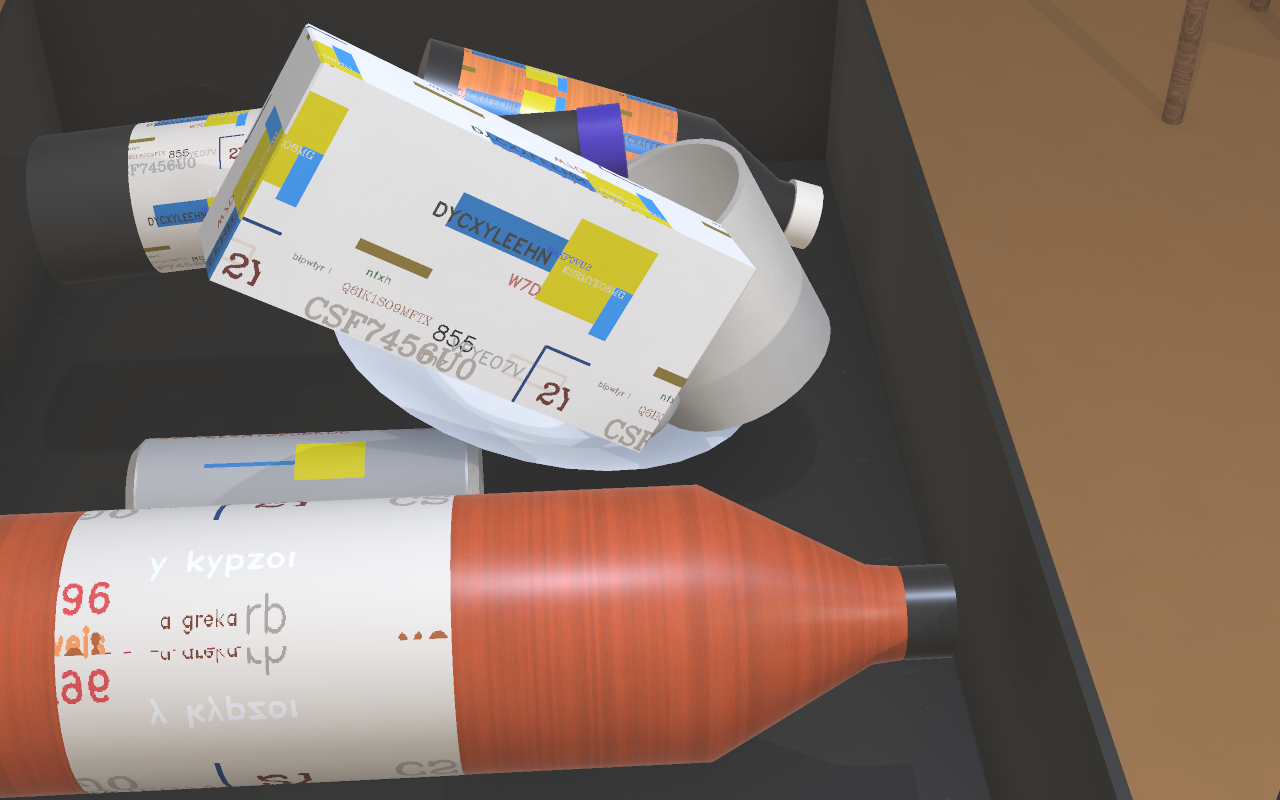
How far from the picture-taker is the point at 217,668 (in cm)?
52.5

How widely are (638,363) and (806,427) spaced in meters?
0.170

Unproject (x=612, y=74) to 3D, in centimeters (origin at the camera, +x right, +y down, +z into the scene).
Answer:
(-1.4, -16.5, 91.1)

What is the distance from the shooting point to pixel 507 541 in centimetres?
54.1

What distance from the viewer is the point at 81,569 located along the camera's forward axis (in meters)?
0.533

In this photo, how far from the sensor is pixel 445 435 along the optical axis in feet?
2.294

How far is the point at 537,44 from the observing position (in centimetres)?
89.8

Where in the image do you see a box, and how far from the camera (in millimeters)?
(469, 244), 592 millimeters

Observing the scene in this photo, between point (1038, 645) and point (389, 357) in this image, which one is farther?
point (389, 357)

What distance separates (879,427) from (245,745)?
347mm

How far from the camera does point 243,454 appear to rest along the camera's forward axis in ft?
2.262

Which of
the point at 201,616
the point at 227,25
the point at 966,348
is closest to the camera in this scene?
the point at 201,616

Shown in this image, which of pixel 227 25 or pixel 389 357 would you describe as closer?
pixel 389 357

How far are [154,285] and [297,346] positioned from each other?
89 mm

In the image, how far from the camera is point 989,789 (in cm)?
63.3

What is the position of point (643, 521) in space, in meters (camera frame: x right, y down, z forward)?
(0.001, 0.037, 0.547)

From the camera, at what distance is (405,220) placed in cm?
58.1

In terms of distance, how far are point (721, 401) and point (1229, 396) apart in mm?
1404
